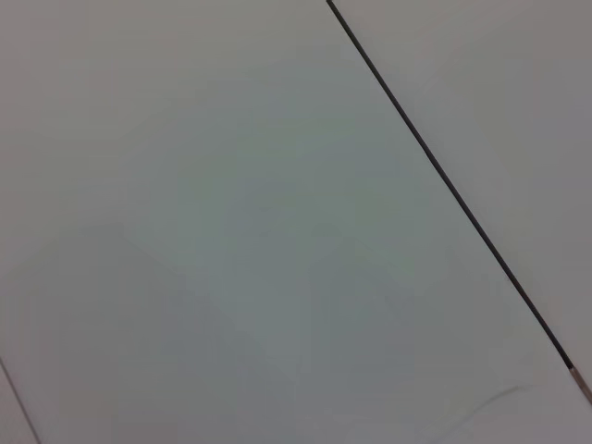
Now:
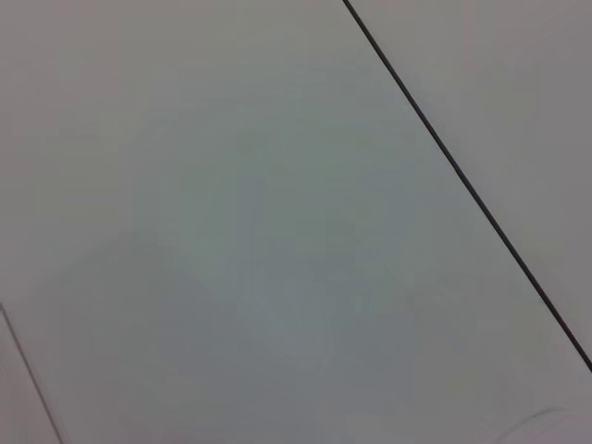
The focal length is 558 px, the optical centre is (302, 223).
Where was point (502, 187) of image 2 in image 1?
[471, 167]
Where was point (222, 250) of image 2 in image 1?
[192, 233]
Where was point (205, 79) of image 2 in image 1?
[172, 58]
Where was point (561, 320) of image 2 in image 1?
[527, 298]
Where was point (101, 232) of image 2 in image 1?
[67, 216]
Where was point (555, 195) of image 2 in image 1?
[522, 175]
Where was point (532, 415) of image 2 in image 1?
[499, 392]
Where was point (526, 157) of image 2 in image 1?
[494, 137]
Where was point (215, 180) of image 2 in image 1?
[184, 163]
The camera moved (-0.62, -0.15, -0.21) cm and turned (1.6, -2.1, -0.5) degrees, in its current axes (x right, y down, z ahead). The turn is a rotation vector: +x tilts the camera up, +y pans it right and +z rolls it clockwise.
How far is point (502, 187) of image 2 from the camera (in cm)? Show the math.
In image 1: (471, 167)
Lens distortion: small
Corrected for the turn = (471, 167) rotated by (-1.6, 2.1, 0.5) degrees = (494, 184)
Disparity in x = 494 - 502 = -8 px, too small to triangulate
Depth ≈ 38.1 cm
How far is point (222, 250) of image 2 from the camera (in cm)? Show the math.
In image 1: (192, 233)
Lens distortion: small
Corrected for the turn = (192, 233) rotated by (-1.6, 2.1, 0.5) degrees = (213, 248)
Disparity in x = 213 - 222 = -9 px, too small to triangulate
Depth ≈ 42.1 cm
